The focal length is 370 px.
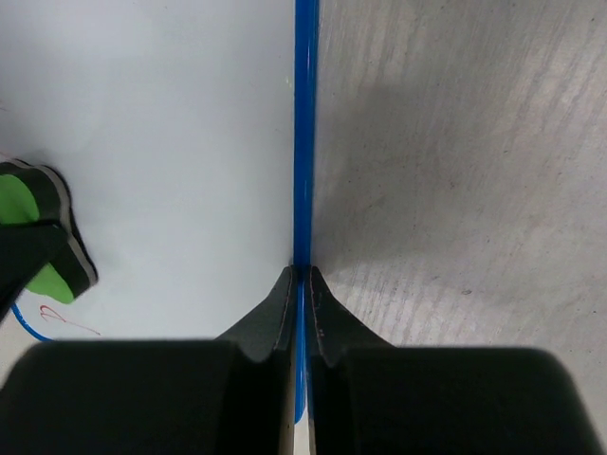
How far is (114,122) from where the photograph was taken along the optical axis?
0.151 m

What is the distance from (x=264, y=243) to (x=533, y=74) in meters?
0.107

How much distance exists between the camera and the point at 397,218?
129mm

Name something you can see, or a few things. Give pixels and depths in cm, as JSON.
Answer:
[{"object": "tabletop", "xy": [455, 190], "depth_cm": 11.8}]

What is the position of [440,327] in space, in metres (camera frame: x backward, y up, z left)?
(-0.145, -0.037, -0.053)

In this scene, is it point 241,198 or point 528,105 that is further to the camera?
point 241,198

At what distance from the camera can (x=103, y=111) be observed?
15.0cm

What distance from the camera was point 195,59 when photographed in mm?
126

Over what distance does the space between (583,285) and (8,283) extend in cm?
22.1

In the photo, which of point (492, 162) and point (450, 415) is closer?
point (450, 415)

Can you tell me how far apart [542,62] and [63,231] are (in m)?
0.206

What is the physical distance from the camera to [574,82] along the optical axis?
9.5cm

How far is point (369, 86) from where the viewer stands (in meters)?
0.112

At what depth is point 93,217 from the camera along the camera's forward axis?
0.183 meters

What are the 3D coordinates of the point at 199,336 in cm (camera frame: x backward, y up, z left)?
(-20.0, -5.7, 5.7)

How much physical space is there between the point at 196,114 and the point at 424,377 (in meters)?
0.129

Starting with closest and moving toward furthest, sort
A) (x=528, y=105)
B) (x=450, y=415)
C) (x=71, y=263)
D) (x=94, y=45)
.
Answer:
(x=450, y=415), (x=528, y=105), (x=94, y=45), (x=71, y=263)

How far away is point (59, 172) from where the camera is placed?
6.94 inches
